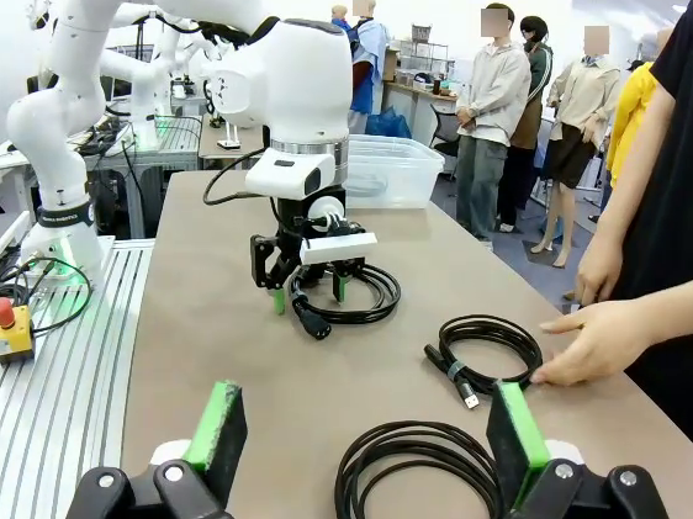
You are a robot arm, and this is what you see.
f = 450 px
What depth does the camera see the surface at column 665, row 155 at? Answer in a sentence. Its depth is about 54.2 centimeters.
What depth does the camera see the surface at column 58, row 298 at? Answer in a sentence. I'd say 77.6 centimeters.
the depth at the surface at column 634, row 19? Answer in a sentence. It's about 380.5 centimeters away.
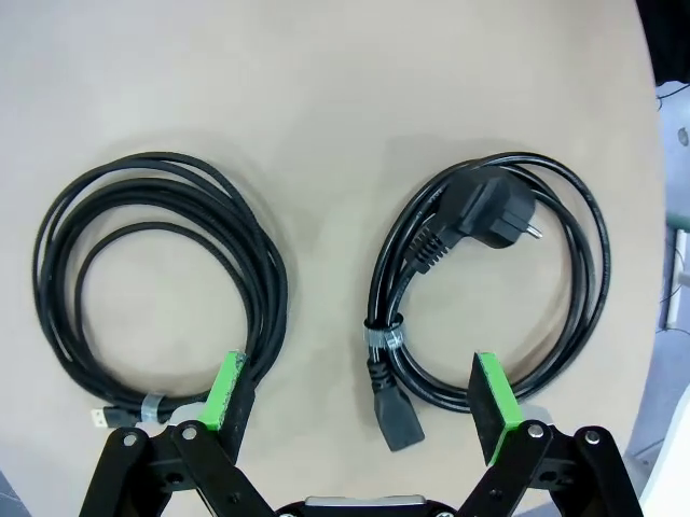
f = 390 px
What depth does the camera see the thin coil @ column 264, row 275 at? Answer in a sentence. Its depth is about 19.1 centimeters.
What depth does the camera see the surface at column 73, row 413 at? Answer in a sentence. I'd say 21.4 centimeters.
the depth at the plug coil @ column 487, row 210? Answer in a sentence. It's about 17.1 centimeters away.
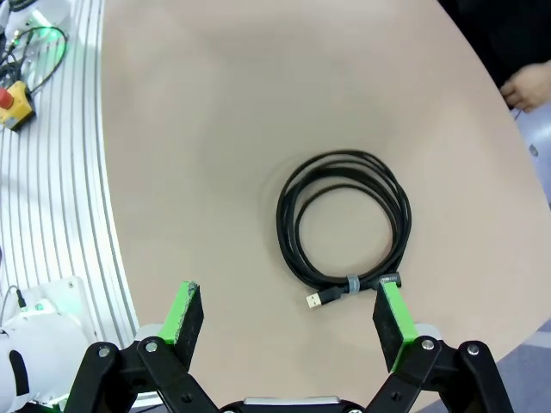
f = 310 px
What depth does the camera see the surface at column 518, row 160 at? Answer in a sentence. Its depth is about 37.2 centimeters.
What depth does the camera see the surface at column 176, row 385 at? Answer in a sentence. I'd say 7.7 centimeters.
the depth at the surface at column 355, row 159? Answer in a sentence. It's about 35.2 centimeters away.
